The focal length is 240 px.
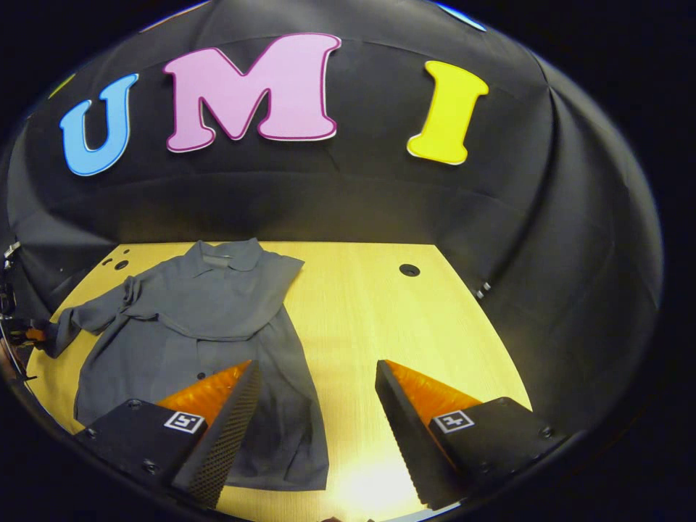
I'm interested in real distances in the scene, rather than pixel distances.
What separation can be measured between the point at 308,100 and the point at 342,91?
69 mm

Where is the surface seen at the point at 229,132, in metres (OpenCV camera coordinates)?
(-0.225, -0.296, 0.353)

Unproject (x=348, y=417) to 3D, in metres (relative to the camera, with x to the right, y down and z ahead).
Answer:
(0.009, 0.245, 0.256)

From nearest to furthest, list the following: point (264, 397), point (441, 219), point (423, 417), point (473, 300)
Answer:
point (423, 417), point (264, 397), point (473, 300), point (441, 219)

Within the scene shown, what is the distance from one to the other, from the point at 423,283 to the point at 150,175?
748mm

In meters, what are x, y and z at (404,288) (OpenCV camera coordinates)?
(0.131, 0.072, 0.525)

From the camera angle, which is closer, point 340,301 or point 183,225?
point 340,301

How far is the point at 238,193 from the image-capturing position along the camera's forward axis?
494mm

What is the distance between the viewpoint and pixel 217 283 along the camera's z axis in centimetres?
46.4

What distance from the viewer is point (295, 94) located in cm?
32.4

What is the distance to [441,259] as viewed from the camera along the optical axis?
0.654m

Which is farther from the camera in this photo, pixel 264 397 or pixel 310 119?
pixel 310 119

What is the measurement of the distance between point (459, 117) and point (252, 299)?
2.073ft

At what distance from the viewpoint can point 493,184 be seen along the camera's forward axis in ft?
1.743

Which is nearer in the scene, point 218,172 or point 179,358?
point 179,358

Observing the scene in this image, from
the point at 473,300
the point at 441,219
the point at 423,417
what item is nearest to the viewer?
the point at 423,417

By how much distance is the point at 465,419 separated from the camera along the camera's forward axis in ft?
0.204

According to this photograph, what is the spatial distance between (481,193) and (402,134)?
304mm

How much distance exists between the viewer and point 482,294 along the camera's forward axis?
748 mm

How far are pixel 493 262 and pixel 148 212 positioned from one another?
1111 mm

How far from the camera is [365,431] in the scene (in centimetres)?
23.7

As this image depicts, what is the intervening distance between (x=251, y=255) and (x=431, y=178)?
1.678 feet

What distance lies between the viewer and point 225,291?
0.445 metres
